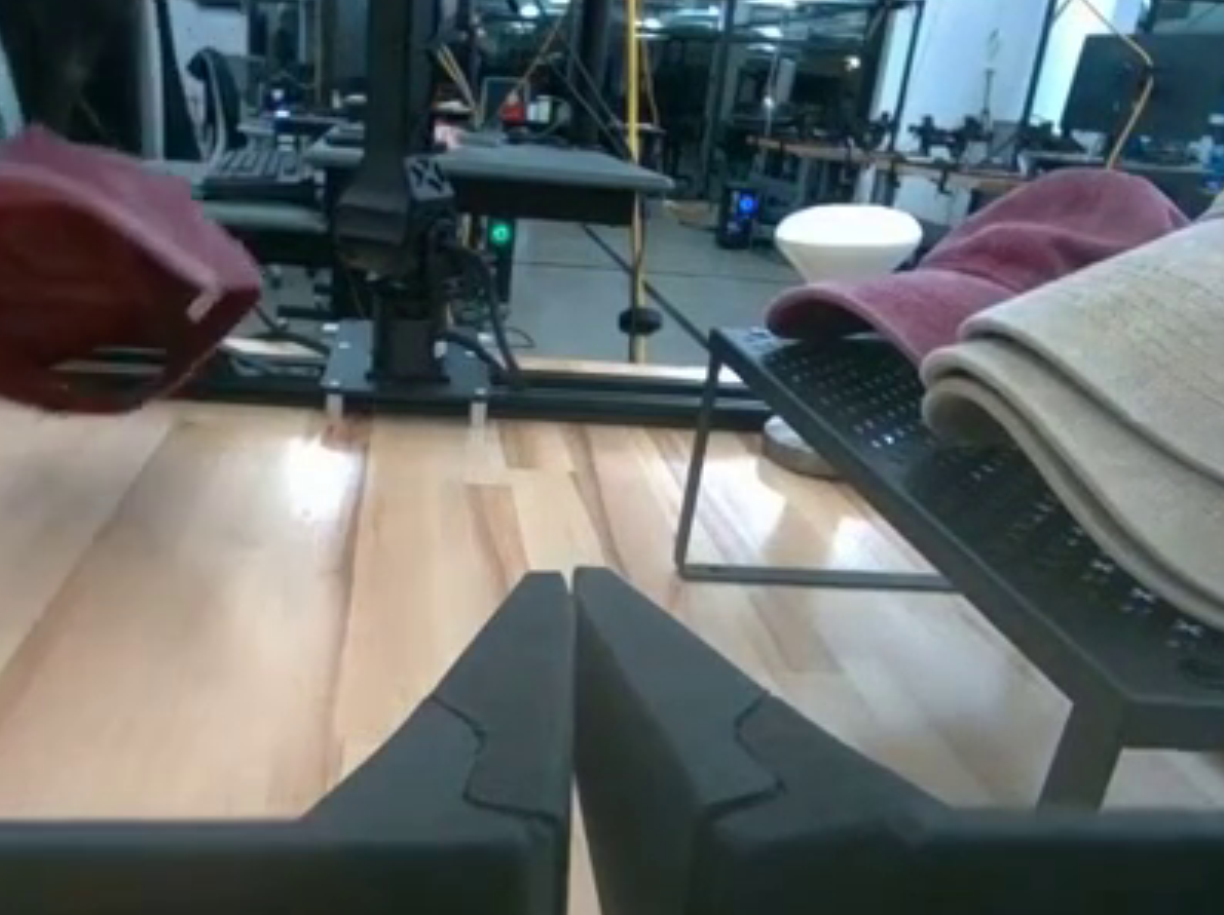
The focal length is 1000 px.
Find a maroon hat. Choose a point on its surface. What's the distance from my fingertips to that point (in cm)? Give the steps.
Where the fingertips would meet: at (577, 609), depth ≈ 10.9 cm
Maroon hat: at (1080, 217), depth ≈ 43.9 cm
Forward = object depth - fingertip depth = 43.9 - 10.9 = 33.0 cm
Right of the fingertips ≈ 25.5 cm
Down from the fingertips ≈ -11.7 cm
Distance = sqrt(forward^2 + right^2 + down^2) = sqrt(33.0^2 + 25.5^2 + (-11.7)^2) = 43.3 cm
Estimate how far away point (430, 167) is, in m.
0.72
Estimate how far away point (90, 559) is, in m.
0.51
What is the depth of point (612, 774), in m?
0.09
